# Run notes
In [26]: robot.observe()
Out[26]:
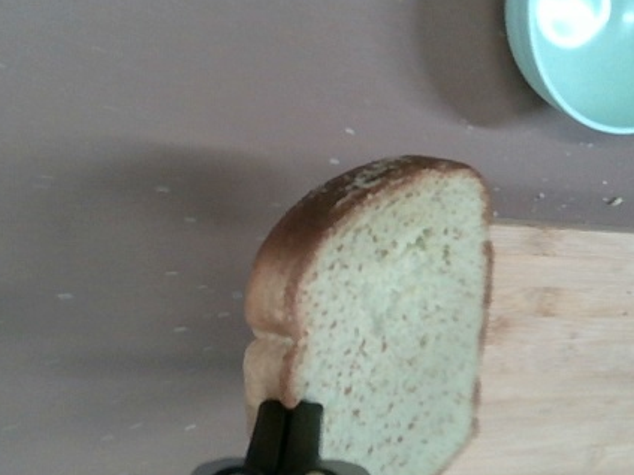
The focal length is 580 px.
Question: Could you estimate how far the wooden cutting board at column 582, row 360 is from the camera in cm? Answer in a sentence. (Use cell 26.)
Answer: The camera is separated from the wooden cutting board at column 582, row 360 by 35.5cm.

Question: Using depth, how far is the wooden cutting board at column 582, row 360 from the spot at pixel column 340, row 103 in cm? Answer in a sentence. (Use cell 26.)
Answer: Measured point to point, the wooden cutting board at column 582, row 360 and the spot at pixel column 340, row 103 are 22.1cm apart.

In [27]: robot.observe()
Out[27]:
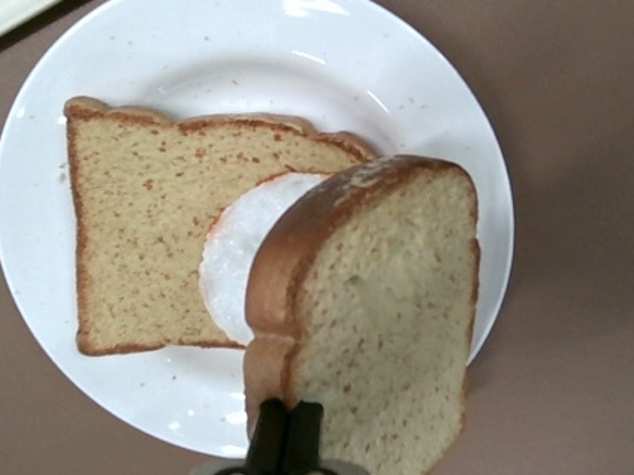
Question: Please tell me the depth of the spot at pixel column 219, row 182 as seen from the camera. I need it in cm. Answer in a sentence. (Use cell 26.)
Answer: The spot at pixel column 219, row 182 has a depth from the camera of 28.5cm.

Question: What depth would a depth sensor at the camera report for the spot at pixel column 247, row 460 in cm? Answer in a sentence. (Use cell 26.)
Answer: From where the picture was taken, the spot at pixel column 247, row 460 is about 13.0cm away.

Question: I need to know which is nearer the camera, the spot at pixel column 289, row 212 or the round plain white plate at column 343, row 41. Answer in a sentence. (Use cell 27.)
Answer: Measured from the camera, the closer of the spot at pixel column 289, row 212 and the round plain white plate at column 343, row 41 is the spot at pixel column 289, row 212.

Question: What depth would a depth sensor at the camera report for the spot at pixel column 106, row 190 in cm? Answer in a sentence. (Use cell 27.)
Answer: Relative to the camera, the spot at pixel column 106, row 190 sits at a depth of 24.2cm.

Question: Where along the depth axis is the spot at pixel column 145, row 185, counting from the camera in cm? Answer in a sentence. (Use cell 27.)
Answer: The distance between the lens and the spot at pixel column 145, row 185 is 24.3cm.

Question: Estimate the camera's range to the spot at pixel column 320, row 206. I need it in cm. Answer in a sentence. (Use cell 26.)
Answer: The distance from the camera to the spot at pixel column 320, row 206 comes out to 16.1cm.

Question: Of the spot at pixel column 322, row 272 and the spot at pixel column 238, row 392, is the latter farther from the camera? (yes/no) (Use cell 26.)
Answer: Yes.

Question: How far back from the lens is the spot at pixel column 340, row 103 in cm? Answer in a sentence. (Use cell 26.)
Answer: From where the picture was taken, the spot at pixel column 340, row 103 is about 28.6cm away.

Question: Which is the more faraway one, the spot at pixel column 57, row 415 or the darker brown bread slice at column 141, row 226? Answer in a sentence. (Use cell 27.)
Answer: Of the spot at pixel column 57, row 415 and the darker brown bread slice at column 141, row 226, the more distant from the viewpoint is the spot at pixel column 57, row 415.

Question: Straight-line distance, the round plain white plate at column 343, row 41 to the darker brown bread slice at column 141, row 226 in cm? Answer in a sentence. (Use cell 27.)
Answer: The vector from the round plain white plate at column 343, row 41 to the darker brown bread slice at column 141, row 226 has a length of 11.4cm.

